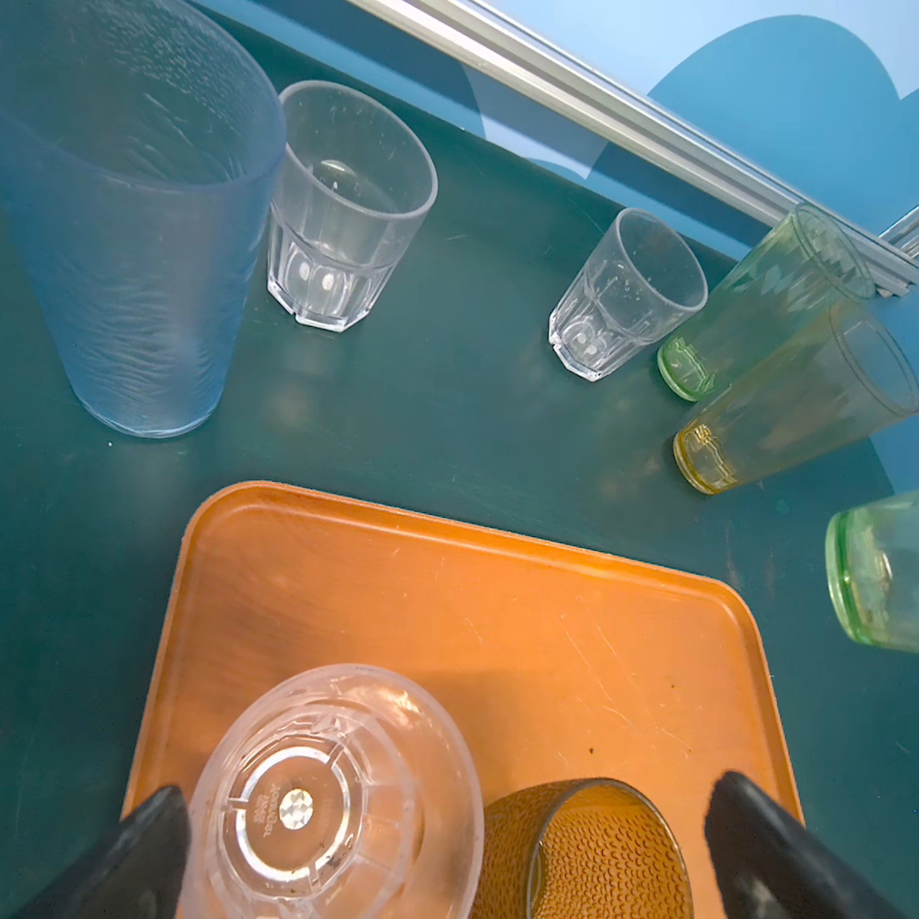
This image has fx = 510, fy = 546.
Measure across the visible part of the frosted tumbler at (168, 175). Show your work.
True span: about 8.3 cm
Opposite edges: (13, 234), (284, 132)
Apparent span = sqrt((284 - 13)^2 + (234 - 132)^2) = 290 px
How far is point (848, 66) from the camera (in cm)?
47.4
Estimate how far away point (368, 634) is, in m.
0.252
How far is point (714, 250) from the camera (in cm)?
61.9
